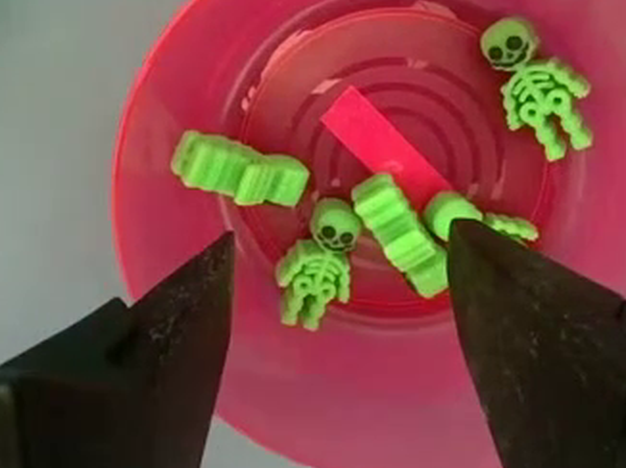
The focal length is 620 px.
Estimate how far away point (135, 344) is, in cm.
6.3
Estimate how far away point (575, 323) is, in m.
0.068
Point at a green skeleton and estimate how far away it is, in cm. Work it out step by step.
Pixel: (544, 89)
Edges: (482, 39), (588, 144)
Span in pixels = √((588 - 482)² + (144 - 39)²) = 149 px
Physical span ≈ 3.3 cm
Depth = focal length · physical span / span in pixels = 620 · 3.3 / 149 = 13.7 cm
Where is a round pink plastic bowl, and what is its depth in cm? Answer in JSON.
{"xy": [356, 2], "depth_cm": 15.0}
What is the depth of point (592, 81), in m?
0.136
